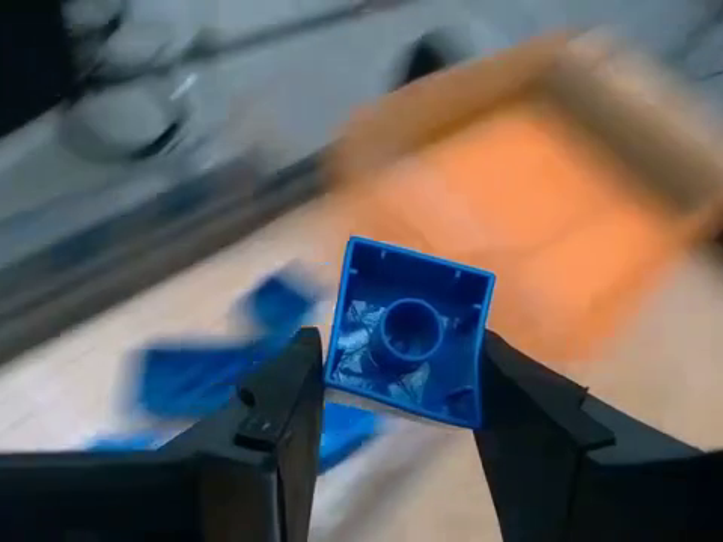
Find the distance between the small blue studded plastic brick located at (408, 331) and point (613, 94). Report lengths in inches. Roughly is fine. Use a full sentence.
The estimated distance from point (613, 94) to the small blue studded plastic brick located at (408, 331) is 15 in.

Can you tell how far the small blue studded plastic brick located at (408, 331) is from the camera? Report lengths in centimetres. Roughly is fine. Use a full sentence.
The small blue studded plastic brick located at (408, 331) is at a depth of 10 cm.

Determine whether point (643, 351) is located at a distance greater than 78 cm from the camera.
No

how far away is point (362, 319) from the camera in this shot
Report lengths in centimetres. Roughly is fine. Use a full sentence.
The z-distance from the camera to point (362, 319) is 10 cm.

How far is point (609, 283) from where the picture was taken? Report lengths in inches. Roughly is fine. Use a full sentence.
The camera is separated from point (609, 283) by 13 in.

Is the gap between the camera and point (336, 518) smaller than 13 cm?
No

